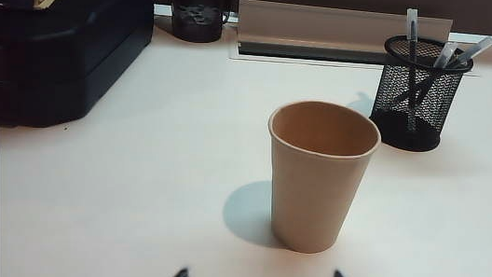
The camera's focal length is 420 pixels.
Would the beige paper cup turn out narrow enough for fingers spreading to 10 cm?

yes

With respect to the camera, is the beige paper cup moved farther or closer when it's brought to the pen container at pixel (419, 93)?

farther

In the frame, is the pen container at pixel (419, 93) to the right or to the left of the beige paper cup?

right

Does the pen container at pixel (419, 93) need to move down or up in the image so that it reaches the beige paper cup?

down

